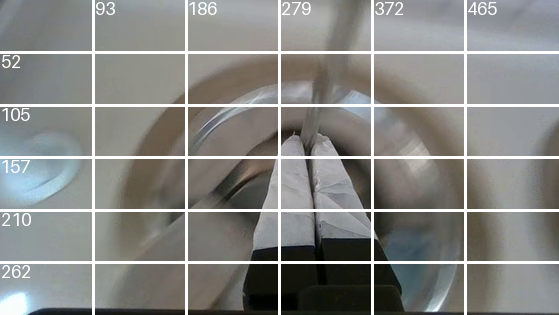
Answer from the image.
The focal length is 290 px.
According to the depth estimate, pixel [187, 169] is 24.9 cm from the camera.
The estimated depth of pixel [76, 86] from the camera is 27.4 cm.
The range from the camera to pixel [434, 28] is 32.4 cm.
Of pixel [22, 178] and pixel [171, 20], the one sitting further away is pixel [171, 20].
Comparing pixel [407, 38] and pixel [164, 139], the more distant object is pixel [407, 38].
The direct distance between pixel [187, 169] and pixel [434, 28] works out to 30.4 cm.
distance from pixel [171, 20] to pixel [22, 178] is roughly 20.8 cm
